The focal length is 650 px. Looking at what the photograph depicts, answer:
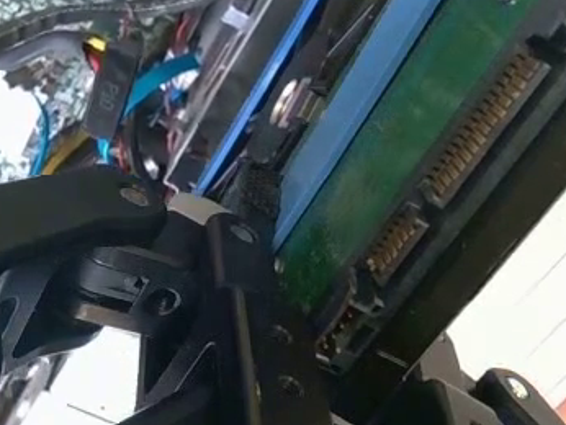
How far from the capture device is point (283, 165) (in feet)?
0.481

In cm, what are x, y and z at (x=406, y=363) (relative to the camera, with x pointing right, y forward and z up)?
(2.1, 10.8, -2.5)

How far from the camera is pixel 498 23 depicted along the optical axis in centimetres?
9.7

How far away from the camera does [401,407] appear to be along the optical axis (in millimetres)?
107

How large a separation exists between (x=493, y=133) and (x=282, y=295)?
1.55 inches

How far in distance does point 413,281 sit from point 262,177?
0.052m

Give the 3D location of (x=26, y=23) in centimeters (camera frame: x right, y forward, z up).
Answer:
(-7.7, 19.7, 5.7)

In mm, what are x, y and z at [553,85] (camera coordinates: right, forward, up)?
(37, 89, 17)

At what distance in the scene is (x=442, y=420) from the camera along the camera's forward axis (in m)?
0.093

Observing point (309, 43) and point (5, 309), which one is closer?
point (5, 309)

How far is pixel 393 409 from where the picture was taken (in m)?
0.109

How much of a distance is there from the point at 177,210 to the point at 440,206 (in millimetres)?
50

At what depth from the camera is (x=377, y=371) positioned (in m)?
0.109

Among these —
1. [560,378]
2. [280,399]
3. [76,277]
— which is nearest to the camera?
[280,399]

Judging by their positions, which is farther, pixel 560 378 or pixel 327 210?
pixel 560 378

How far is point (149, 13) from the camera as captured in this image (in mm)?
219

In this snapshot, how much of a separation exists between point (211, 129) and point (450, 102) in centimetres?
13.4

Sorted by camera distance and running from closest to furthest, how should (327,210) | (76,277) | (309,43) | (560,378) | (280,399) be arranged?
(280,399), (76,277), (327,210), (309,43), (560,378)

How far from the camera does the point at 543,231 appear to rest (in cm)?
42.5

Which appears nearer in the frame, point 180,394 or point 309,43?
point 180,394

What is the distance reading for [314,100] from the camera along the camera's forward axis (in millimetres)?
150

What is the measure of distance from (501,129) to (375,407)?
0.169 ft
